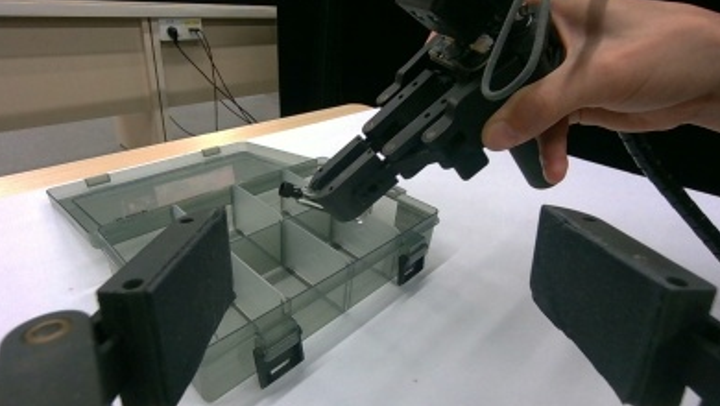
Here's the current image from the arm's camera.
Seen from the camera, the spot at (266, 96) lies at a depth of 53 inches.
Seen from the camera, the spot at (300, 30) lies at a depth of 49 inches.
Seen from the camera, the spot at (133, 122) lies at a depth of 42 inches.
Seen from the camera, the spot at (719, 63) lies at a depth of 7 inches.
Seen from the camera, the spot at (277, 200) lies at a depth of 14 inches.
